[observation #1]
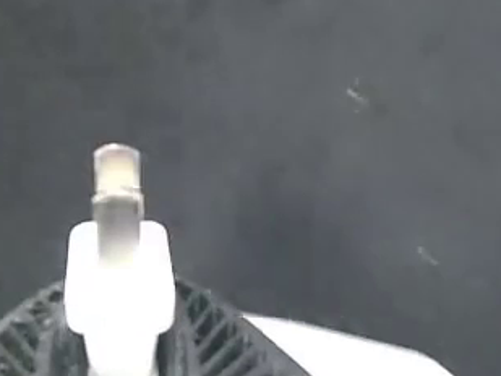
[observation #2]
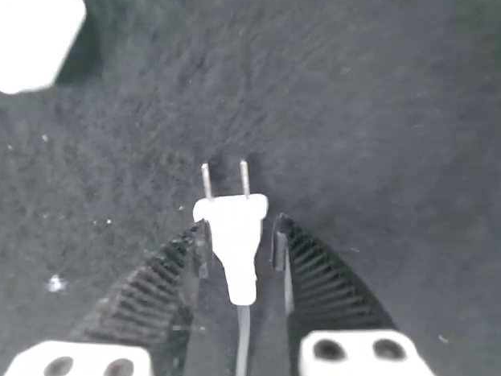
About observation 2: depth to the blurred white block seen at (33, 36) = 9.0 centimeters
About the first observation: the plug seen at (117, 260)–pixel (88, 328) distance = 1.2 centimeters
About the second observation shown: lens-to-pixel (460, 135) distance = 12.2 centimeters
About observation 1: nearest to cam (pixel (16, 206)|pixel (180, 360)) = Pixel (180, 360)
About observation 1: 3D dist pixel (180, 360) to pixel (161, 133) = 5.9 centimeters
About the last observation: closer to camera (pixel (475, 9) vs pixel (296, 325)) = Pixel (296, 325)
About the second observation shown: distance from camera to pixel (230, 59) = 11.0 centimeters
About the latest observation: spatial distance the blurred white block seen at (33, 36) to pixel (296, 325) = 9.5 centimeters
